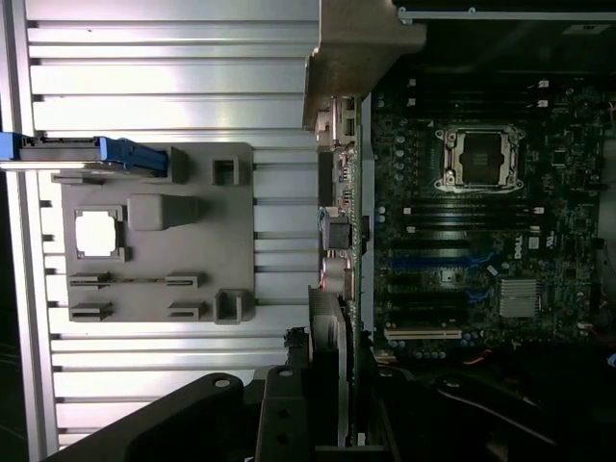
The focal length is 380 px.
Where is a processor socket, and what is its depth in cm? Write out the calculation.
Pixel: (479, 153)
Endpoints: (444, 159), (518, 159)
Apparent size = 518 - 444 = 74 px
Actual size ≈ 8.3 cm
Distance from the camera = focal length × actual size / apparent size = 380 × 8.3 / 74 = 42.6 cm
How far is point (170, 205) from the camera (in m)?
0.320
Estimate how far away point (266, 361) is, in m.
0.460
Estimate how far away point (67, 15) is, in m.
0.419
